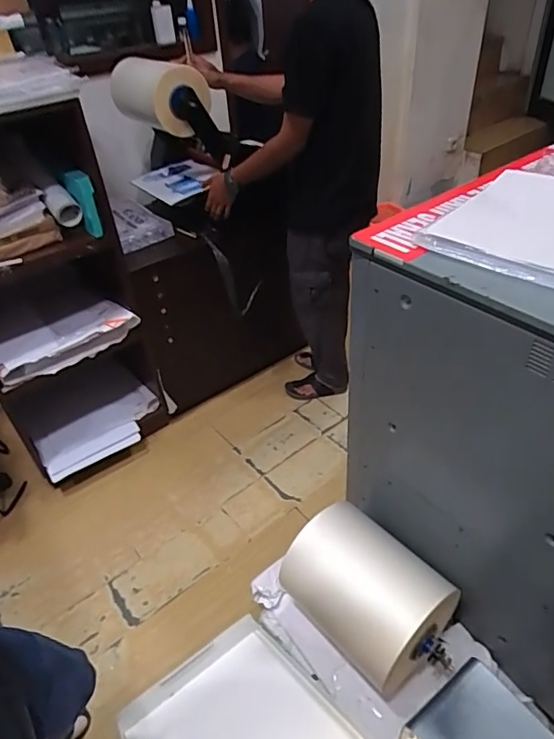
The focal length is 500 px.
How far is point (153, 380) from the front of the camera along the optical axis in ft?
6.63

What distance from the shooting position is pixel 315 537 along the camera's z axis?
123.9 cm

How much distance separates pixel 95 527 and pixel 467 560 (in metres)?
1.22

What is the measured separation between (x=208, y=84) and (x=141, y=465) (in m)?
1.38

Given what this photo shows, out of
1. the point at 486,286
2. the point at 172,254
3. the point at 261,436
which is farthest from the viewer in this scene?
the point at 261,436

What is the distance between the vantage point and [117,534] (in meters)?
1.70

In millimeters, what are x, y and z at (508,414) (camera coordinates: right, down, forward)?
(407, 78, 881)

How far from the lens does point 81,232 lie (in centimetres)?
152.8

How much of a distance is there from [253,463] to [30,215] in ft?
3.62

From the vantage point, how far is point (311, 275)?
68.86 inches

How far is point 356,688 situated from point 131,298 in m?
1.39

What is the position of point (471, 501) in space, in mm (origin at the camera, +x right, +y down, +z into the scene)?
(411, 278, 1059)

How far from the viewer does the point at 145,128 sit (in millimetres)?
1955

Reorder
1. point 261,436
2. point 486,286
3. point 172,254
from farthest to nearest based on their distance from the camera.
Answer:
1. point 261,436
2. point 172,254
3. point 486,286

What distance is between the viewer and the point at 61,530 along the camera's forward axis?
68.58 inches

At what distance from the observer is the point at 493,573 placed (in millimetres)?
1083

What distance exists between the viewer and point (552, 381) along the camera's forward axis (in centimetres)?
74.5

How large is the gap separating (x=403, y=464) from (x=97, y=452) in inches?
48.22

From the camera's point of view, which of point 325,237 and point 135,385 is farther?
point 135,385

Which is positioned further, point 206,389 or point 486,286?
point 206,389

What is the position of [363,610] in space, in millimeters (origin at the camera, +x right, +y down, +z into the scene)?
(191, 530, 1103)

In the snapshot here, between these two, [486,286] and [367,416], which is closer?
[486,286]

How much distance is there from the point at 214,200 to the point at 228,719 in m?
1.47
